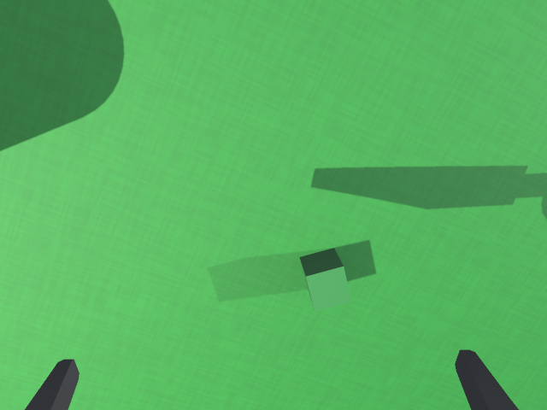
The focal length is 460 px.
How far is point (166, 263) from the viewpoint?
225 millimetres

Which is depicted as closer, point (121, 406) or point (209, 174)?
point (209, 174)

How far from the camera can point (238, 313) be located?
0.237 meters

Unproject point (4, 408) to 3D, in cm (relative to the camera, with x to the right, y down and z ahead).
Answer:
(-14.2, 10.8, 24.4)

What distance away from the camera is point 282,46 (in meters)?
0.197

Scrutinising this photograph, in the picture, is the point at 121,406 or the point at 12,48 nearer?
the point at 12,48

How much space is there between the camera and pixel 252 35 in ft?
0.638

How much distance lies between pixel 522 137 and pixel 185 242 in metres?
0.169

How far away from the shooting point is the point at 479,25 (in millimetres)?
201

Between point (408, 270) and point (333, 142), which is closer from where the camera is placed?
point (333, 142)

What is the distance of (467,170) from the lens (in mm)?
223

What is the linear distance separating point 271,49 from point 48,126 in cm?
10.2

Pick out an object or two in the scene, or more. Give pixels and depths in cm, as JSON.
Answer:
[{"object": "block", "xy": [326, 279], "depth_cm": 21.2}]

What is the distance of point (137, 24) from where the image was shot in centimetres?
18.9

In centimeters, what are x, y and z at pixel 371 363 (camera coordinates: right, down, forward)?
(5.4, 8.8, 25.5)

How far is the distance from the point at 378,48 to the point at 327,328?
0.142m

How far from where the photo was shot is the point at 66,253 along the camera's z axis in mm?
219
